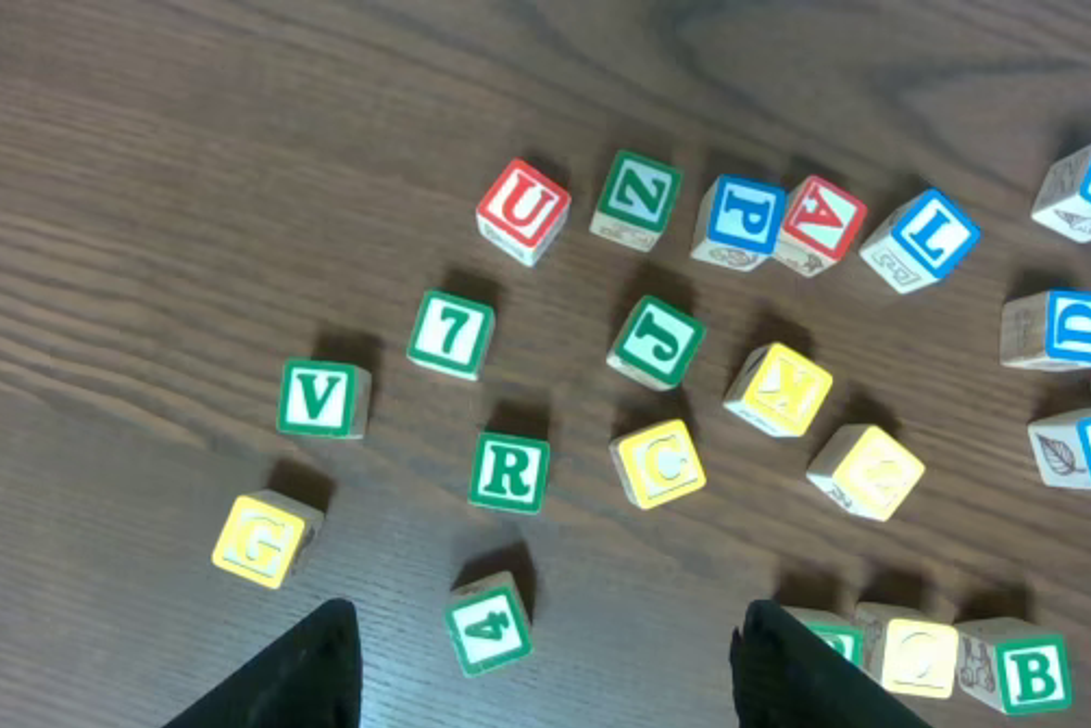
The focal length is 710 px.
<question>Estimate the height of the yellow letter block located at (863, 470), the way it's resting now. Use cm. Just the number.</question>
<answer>3.1</answer>
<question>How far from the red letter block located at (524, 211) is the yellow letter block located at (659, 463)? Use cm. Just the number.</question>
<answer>11.9</answer>
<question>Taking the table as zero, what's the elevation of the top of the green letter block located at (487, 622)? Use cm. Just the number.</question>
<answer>3.0</answer>
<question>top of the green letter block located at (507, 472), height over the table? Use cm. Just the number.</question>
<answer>3.0</answer>
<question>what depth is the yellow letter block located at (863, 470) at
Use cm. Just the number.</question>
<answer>29.3</answer>
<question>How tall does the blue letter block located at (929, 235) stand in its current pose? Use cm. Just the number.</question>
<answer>3.1</answer>
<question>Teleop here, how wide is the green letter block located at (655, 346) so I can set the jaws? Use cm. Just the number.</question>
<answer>3.2</answer>
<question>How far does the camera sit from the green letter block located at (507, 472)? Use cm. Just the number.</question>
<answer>28.9</answer>
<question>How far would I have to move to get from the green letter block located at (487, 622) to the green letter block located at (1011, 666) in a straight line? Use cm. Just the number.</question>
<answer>21.6</answer>
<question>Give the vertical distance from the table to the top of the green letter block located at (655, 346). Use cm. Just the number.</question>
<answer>3.0</answer>
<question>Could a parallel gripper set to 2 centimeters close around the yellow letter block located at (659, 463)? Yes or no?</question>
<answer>no</answer>
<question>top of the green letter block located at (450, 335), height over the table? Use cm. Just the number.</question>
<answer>3.0</answer>
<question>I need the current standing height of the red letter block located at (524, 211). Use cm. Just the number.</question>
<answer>3.0</answer>
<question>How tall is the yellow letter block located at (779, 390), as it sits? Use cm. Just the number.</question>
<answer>3.1</answer>
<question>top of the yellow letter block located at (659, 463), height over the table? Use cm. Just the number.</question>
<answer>3.0</answer>
